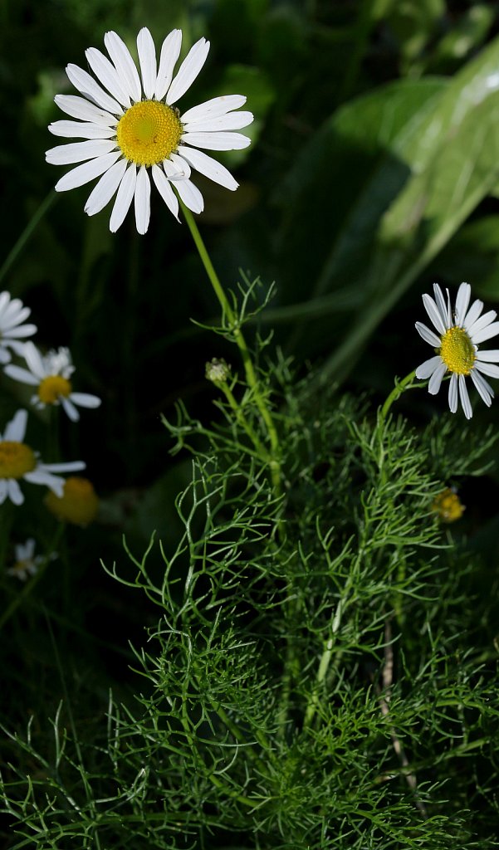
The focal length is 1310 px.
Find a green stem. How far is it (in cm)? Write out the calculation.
Position in the image: (242, 349)
Edges: (180, 202), (280, 492)
Size in the image = √((280 − 180)² + (492 − 202)²) = 307 px
Physical size ≈ 6.3 cm
Depth = focal length × physical size / size in the image = 1310 × 6.3 / 307 = 26.9 cm
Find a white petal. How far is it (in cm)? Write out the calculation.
Position in the image: (147, 61)
Edges: (144, 26), (150, 100)
Size in the image = √((150 − 144)² + (100 − 26)²) = 74 px
Physical size ≈ 1.4 cm
Depth = focal length × physical size / size in the image = 1310 × 1.4 / 74 = 24.8 cm
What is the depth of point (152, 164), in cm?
24.7
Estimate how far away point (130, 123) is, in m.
0.24
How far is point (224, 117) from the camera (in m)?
0.24
